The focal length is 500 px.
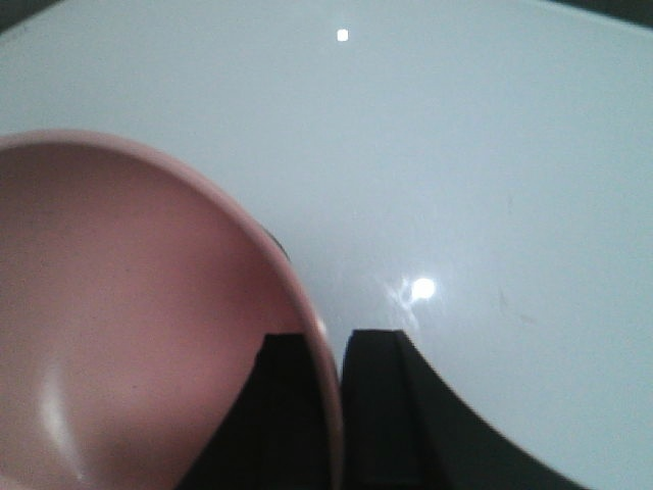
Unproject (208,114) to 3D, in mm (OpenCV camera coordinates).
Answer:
(-112, -116, 493)

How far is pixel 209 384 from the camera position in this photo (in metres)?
0.14

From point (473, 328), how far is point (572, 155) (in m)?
0.19

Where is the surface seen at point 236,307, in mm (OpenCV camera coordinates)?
(-25, 22, 145)

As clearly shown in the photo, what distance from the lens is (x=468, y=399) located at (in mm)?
322

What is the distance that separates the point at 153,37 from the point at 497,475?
0.61 meters

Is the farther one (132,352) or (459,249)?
(459,249)

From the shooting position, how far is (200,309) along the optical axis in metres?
0.15

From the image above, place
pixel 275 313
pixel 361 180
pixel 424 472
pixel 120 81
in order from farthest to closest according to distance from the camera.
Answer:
pixel 120 81, pixel 361 180, pixel 275 313, pixel 424 472

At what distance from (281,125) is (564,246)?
0.27 m

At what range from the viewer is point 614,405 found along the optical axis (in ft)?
1.03

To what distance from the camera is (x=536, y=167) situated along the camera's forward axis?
42.5 centimetres

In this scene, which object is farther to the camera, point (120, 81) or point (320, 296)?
point (120, 81)

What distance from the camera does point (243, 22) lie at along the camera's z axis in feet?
1.90

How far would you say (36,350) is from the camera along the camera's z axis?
0.476 feet

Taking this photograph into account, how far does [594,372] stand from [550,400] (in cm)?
3.6

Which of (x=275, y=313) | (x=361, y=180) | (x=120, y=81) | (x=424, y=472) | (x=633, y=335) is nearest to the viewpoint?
(x=424, y=472)

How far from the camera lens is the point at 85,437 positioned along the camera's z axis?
0.15 meters

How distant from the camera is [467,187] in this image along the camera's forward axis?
0.42 metres

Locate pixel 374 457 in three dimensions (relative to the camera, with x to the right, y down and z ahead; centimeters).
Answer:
(0.8, 3.4, 7.6)

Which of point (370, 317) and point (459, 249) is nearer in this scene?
point (370, 317)

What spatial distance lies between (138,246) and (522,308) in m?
0.29

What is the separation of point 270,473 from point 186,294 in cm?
8.5
